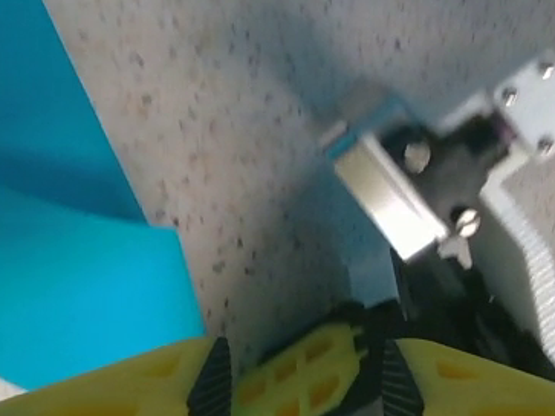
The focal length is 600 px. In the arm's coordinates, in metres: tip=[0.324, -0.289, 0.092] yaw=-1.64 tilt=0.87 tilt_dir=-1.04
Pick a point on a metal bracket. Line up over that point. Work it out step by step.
Metal bracket: pixel (398, 198)
Spot straight below the gripper: (93, 278)
Offset right in the picture ≈ 0.048 m
Offset up in the picture ≈ 0.022 m
Picture right, in the arm's axes = (cos(yaw), sin(yaw)) = (cos(-1.64), sin(-1.64)) = (-0.069, -0.998)
Picture up, in the arm's axes = (-sin(yaw), cos(yaw)) = (0.998, -0.069)
Move = offset right × picture right + offset up × picture up = 0.048 × (-0.069, -0.998) + 0.022 × (0.998, -0.069) = (0.019, -0.049) m
Target = tip + move = (0.324, -0.289) + (0.019, -0.049) = (0.343, -0.338) m
Distance to move = √(0.019² + (-0.049)²) = 0.053 m
Lined up before the move (within 0.02 m)? 0.053 ≥ 0.02, so no
